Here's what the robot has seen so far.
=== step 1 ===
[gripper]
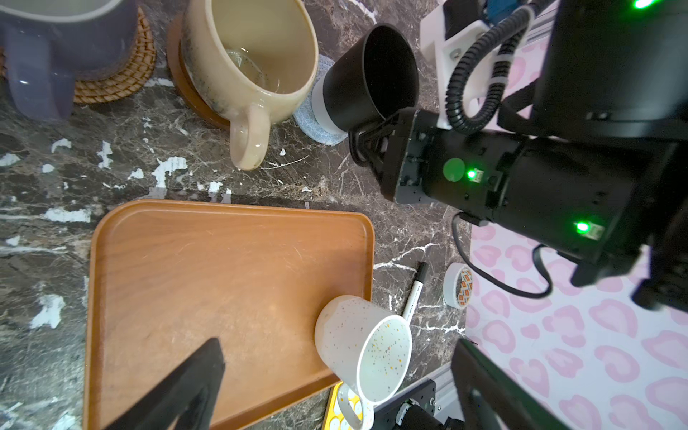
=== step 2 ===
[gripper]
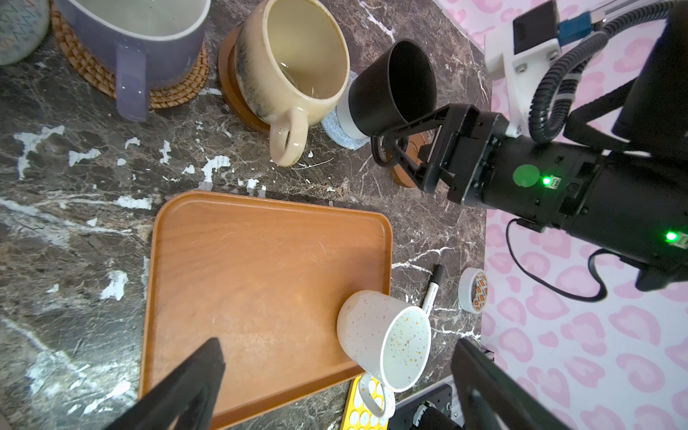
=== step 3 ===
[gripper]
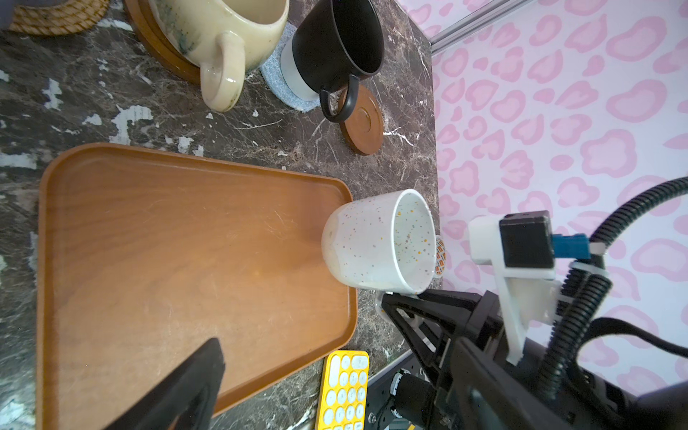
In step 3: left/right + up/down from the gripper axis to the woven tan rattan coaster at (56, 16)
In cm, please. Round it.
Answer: 20 centimeters to the left, 13 centimeters up
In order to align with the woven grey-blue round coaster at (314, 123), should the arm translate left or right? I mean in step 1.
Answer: left
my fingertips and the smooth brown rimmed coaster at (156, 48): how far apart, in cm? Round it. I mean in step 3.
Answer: 26 centimeters
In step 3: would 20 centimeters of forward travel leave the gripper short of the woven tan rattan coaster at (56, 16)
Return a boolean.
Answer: false
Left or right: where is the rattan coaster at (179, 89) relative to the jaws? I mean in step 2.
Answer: left
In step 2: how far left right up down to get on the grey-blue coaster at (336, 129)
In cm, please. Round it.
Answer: 1 centimeter to the right, 4 centimeters up
